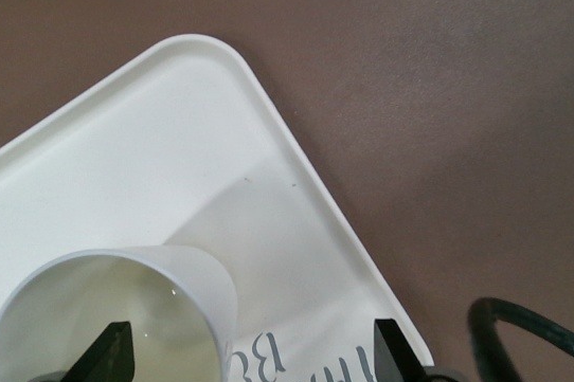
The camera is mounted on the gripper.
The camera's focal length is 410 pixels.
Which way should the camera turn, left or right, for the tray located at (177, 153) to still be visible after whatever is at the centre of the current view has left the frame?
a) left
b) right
a) left
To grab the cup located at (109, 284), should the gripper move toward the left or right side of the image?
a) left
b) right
a) left
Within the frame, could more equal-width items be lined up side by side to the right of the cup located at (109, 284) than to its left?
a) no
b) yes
b) yes
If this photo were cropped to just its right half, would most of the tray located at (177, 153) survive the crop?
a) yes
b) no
b) no
